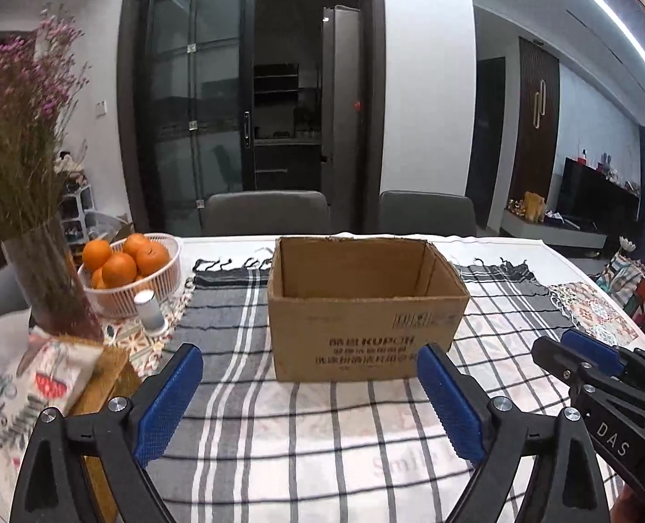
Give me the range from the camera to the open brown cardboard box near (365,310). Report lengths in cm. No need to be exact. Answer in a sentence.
The z-distance from the camera to the open brown cardboard box near (365,310) is 29 centimeters.
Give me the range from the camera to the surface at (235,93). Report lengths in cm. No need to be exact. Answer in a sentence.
The z-distance from the camera to the surface at (235,93) is 134 centimeters.
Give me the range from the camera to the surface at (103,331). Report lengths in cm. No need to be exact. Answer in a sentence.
The z-distance from the camera to the surface at (103,331) is 40 centimeters.
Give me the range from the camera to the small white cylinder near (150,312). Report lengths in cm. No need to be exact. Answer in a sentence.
The z-distance from the camera to the small white cylinder near (150,312) is 40 centimeters.
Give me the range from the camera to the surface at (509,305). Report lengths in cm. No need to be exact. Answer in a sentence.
The z-distance from the camera to the surface at (509,305) is 52 centimeters.
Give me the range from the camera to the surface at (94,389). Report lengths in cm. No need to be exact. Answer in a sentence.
The z-distance from the camera to the surface at (94,389) is 20 centimeters.
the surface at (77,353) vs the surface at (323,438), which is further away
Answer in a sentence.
Depth comparison of the surface at (77,353) and the surface at (323,438): the farther is the surface at (323,438).
